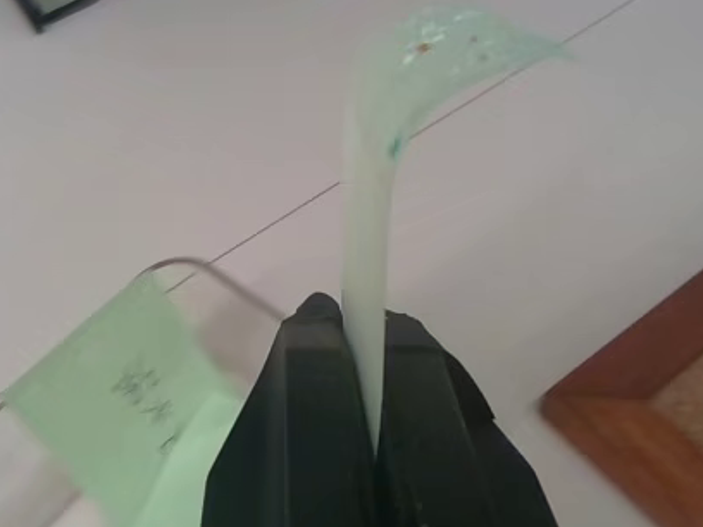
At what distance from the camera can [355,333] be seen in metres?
0.080

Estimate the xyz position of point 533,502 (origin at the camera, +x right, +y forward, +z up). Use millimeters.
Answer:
(17, 65, -22)

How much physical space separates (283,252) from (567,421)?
0.119 meters

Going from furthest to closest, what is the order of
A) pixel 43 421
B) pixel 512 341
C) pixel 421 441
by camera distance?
pixel 512 341 → pixel 43 421 → pixel 421 441

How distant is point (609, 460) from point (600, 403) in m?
0.016

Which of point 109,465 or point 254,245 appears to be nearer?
point 109,465

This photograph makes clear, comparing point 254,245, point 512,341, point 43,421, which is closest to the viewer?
point 43,421

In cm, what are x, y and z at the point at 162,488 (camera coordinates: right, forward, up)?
(-5.5, 19.3, -6.6)

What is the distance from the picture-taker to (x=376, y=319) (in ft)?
0.266

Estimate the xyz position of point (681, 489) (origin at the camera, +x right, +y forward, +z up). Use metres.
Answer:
(0.082, 0.177, -0.057)

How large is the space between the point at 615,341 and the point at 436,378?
0.481ft

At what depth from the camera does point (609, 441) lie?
186 mm

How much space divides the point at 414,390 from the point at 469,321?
0.162 m

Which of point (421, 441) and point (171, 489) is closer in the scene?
point (421, 441)

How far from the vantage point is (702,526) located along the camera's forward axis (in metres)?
0.171

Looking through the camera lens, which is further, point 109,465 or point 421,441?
point 109,465

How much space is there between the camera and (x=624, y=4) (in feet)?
1.054

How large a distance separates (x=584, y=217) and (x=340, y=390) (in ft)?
0.658

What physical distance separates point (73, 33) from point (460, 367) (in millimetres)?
369

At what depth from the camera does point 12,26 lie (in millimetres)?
386

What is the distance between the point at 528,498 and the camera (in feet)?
0.214

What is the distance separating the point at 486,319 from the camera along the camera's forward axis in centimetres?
23.0

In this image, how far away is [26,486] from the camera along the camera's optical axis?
20.9cm
